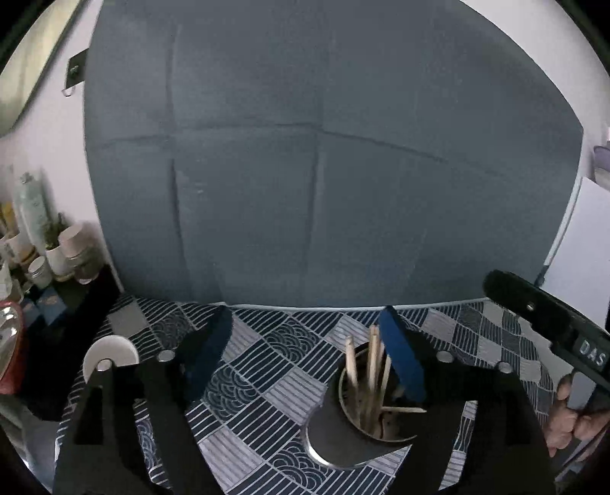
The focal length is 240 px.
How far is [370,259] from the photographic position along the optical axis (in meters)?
0.39

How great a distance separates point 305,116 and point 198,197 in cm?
18.3

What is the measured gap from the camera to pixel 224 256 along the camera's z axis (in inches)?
14.33

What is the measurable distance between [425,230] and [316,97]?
0.27 metres

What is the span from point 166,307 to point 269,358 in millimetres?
223

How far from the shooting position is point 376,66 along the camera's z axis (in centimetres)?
22.3

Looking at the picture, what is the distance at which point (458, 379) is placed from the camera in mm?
67

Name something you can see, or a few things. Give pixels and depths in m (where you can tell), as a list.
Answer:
- patterned tablecloth (267, 381): 0.310 m
- blue padded headboard (324, 152): 0.284 m
- metal cup (343, 438): 0.145 m
- chopsticks (372, 373): 0.189 m
- white bowl (111, 354)

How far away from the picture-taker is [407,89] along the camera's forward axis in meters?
0.24

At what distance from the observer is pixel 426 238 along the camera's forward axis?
369 mm

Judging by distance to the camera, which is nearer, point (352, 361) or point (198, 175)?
point (352, 361)

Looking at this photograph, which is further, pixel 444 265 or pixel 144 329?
pixel 444 265

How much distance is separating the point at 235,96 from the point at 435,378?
0.32 meters

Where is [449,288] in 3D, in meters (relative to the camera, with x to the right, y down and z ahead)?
(0.330, 0.089, 0.453)

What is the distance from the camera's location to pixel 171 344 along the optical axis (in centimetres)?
32.8

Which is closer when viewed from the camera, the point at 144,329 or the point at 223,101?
the point at 223,101

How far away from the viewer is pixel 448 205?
336 mm

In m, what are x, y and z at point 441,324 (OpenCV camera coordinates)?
(0.303, 0.167, 0.434)
